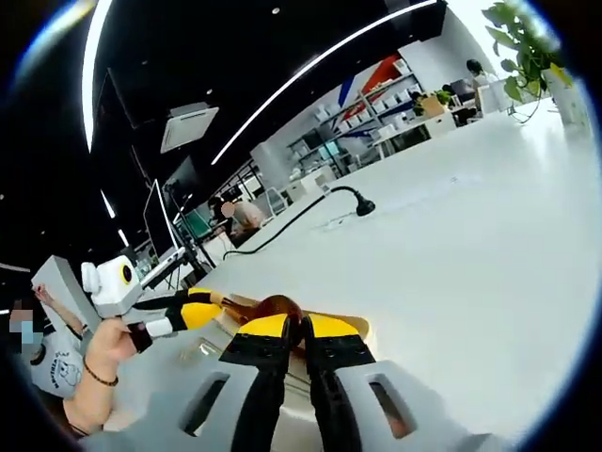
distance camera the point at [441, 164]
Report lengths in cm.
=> Estimated at 32.9 centimeters.
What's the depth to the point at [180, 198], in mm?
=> 1662 millimeters or so.
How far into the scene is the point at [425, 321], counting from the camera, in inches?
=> It's about 4.0 inches away.
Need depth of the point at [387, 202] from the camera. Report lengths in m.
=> That's 0.325 meters.
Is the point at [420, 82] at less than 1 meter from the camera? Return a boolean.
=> false
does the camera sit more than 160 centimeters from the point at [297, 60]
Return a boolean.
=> true
